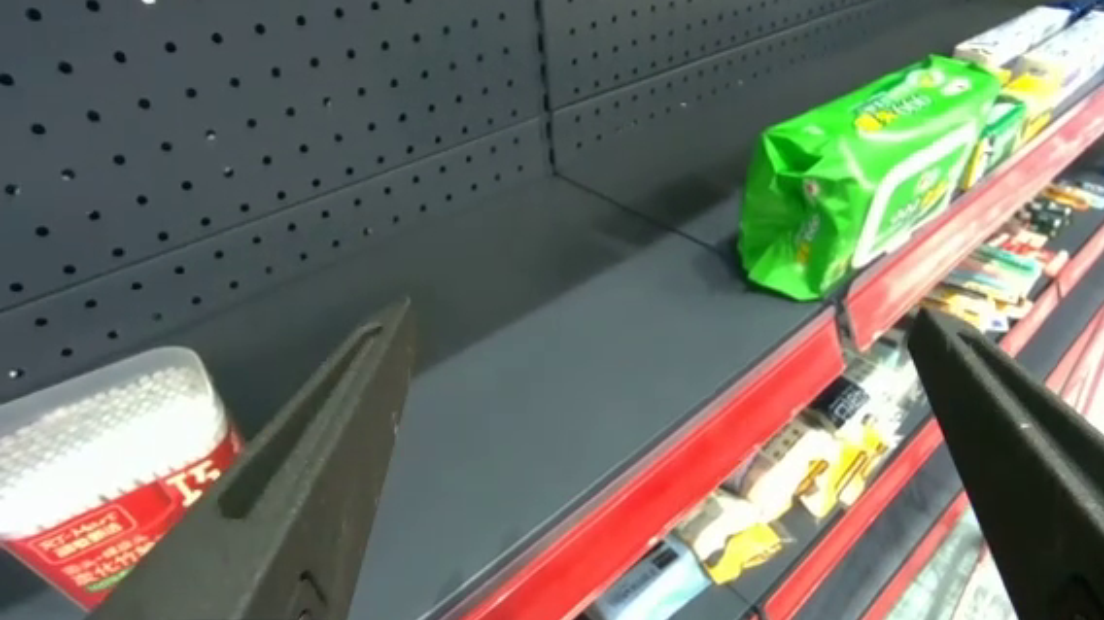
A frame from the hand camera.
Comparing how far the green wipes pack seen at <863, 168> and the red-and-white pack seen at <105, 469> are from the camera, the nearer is the red-and-white pack.
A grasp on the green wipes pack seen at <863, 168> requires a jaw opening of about 107 mm.
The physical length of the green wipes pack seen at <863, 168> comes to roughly 219 mm.
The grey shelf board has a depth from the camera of 380 mm.
